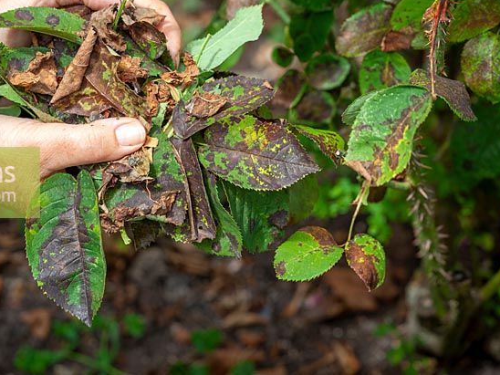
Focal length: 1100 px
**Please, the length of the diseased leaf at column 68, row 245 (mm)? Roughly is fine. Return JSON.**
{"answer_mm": 77}

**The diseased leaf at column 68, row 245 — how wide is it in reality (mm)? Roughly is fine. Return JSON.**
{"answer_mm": 39}

